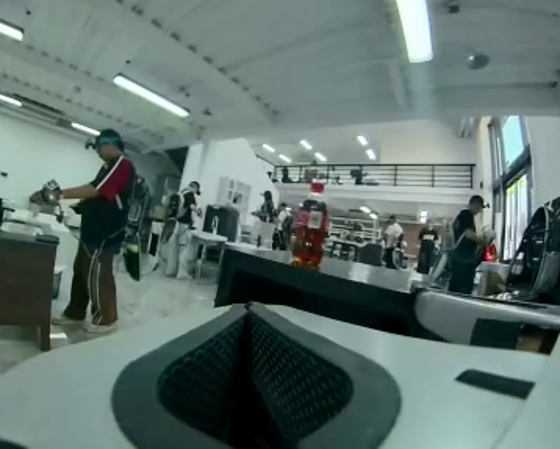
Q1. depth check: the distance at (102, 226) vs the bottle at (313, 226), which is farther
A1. distance

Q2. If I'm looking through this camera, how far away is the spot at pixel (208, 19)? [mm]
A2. 1606

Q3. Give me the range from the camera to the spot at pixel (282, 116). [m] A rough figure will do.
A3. 3.38

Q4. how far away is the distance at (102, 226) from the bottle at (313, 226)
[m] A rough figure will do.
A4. 1.59

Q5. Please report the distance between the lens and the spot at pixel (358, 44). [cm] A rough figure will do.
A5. 182

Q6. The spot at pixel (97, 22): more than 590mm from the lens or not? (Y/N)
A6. Y

